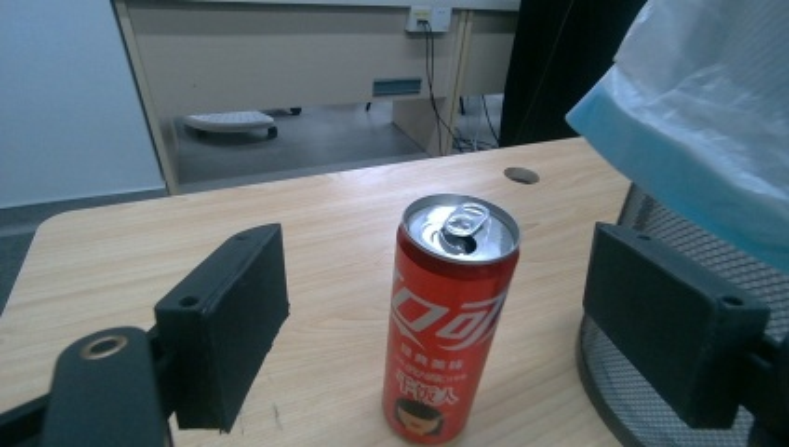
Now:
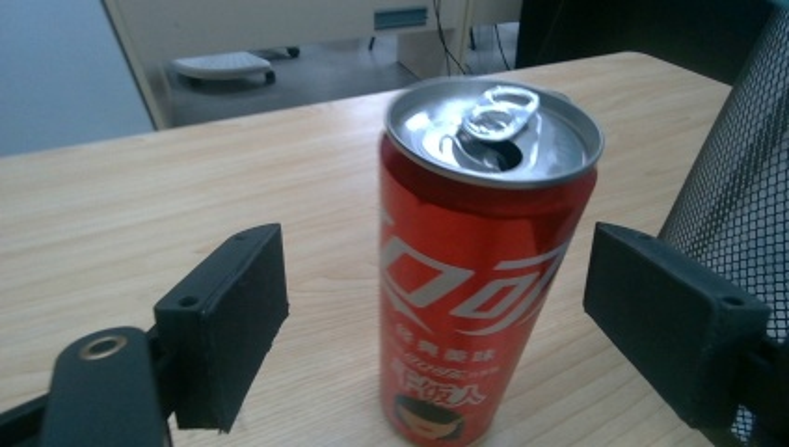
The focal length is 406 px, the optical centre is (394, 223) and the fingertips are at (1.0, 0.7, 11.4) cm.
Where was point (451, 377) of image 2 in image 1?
[435, 380]
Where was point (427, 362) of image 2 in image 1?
[420, 370]
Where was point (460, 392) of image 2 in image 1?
[441, 393]
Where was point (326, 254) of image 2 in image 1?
[339, 299]
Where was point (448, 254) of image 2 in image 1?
[435, 299]
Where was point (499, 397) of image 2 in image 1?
[469, 403]
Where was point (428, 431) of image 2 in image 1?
[418, 427]
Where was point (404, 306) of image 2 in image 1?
[407, 331]
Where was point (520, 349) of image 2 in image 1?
[481, 365]
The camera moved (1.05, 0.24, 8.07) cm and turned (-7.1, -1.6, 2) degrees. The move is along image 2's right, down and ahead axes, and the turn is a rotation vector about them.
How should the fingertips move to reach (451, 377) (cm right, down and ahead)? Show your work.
Match in image 1: (435, 380)
Lens distortion: small
Without the rotation = (435, 380) rotated by (7.1, 1.6, -2) degrees = (449, 323)
Disparity in y = 323 - 377 = -54 px
Pixels from centre = 323 - 223 = 100 px
Depth = (focal length * move down - pixels from centre * move ahead) / disparity = (406 * 0.24 - 100 * 8.07) / (-54) = (97.44 - 807) / (-54) = -709.56 / (-54) = 13.1 cm
Right of the camera = (x - centre x) * depth / focal length = (451 - 394) * 13.1 / 406 = 1.8 cm
Down from the camera = (y - centre y) * depth / focal length = (377 - 223) * 13.1 / 406 = 5.0 cm
From the fingertips = (right, down, depth) - fingertips = (1.8, 5.0, 13.1) - (1.0, 0.7, 11.4) = (0.8, 4.3, 1.7) cm
Between the fingers? no
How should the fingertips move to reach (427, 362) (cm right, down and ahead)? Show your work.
Match in image 1: (420, 370)
Lens distortion: small
Without the rotation = (420, 370) rotated by (7.1, 1.6, -2) degrees = (434, 314)
Disparity in y = 314 - 362 = -48 px
Pixels from centre = 314 - 223 = 91 px
Depth = (focal length * move down - pixels from centre * move ahead) / disparity = (406 * 0.24 - 91 * 8.07) / (-48) = (97.44 - 734.37) / (-48) = -636.93 / (-48) = 13.3 cm
Right of the camera = (x - centre x) * depth / focal length = (427 - 394) * 13.3 / 406 = 1.1 cm
Down from the camera = (y - centre y) * depth / focal length = (362 - 223) * 13.3 / 406 = 4.6 cm
From the fingertips = (right, down, depth) - fingertips = (1.1, 4.6, 13.3) - (1.0, 0.7, 11.4) = (0.1, 3.9, 1.9) cm
Between the fingers? no
